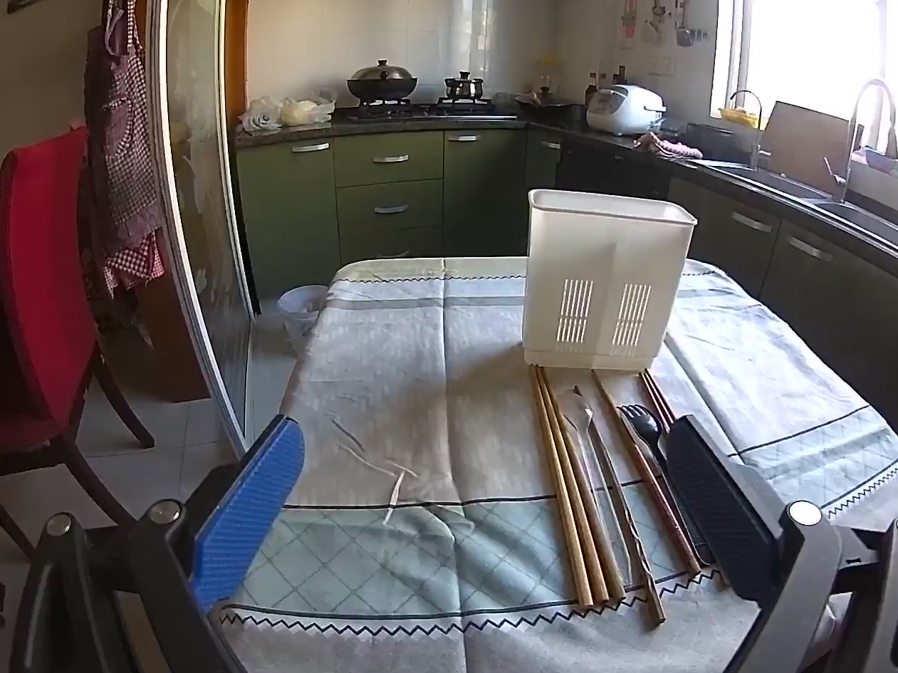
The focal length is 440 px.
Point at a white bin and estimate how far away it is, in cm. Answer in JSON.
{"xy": [603, 258], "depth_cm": 35.8}
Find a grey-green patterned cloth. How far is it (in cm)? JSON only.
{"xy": [406, 612], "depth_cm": 20.2}
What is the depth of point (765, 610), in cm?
4.5
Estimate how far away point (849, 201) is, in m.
1.046
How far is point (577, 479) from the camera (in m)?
0.297
